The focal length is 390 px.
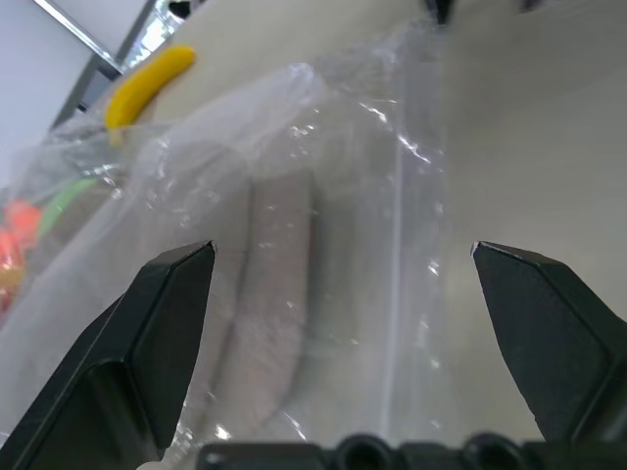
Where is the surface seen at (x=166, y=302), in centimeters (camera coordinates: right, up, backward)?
(-2.6, -1.2, -6.9)

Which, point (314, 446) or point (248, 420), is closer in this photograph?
point (314, 446)

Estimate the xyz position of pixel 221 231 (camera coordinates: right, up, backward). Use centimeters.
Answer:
(-4.2, 0.2, -17.8)

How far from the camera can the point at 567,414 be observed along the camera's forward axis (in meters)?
0.068

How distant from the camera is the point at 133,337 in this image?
0.061 metres

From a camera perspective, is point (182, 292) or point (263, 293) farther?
point (263, 293)

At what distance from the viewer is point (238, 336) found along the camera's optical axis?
0.486ft

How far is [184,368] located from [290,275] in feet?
0.257

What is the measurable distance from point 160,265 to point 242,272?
8.4 centimetres

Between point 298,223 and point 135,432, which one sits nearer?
point 135,432

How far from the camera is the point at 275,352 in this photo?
5.54 inches

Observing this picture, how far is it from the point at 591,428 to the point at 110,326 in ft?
0.269

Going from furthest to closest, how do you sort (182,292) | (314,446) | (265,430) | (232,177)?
(232,177)
(265,430)
(182,292)
(314,446)

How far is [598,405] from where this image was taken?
2.44 inches

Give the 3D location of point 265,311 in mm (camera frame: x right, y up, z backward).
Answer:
(-18, -29, -149)

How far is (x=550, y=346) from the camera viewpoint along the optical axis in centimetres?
7.1

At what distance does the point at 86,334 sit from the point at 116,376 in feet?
0.042

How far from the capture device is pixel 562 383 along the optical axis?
68 mm

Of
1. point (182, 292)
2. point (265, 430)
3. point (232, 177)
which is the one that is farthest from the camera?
point (232, 177)

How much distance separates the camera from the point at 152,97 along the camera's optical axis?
18.88 inches

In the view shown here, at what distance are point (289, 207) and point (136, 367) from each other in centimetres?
11.7

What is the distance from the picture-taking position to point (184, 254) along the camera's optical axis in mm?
88
